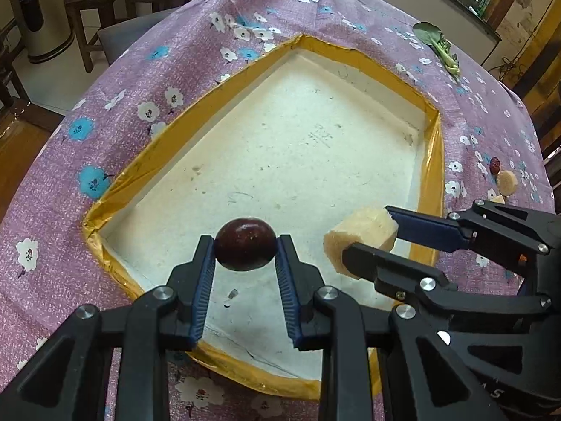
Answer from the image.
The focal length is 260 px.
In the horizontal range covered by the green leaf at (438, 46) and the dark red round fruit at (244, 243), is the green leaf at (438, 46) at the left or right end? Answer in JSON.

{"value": "right"}

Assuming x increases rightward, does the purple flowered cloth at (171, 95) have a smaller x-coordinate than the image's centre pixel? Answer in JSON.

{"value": "yes"}

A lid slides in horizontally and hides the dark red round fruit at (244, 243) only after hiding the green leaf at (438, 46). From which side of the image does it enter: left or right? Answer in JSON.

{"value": "right"}

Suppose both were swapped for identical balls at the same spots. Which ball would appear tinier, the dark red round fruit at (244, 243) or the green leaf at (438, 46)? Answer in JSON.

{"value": "the green leaf"}

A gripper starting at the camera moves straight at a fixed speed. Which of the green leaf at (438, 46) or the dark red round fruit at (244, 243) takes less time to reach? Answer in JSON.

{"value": "the dark red round fruit"}

